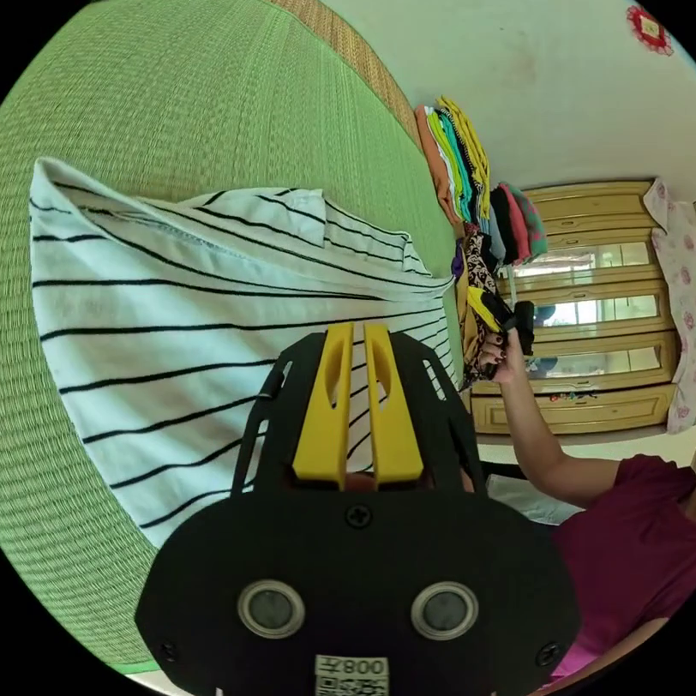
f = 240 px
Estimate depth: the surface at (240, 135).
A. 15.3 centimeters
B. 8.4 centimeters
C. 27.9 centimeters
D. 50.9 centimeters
A
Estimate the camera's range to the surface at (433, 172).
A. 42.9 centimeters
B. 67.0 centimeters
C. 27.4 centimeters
B
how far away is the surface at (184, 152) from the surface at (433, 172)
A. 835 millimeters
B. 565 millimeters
A
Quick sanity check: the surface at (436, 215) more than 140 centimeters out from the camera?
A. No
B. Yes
A
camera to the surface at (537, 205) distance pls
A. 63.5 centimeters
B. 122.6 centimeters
B
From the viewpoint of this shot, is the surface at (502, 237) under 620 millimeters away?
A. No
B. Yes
A
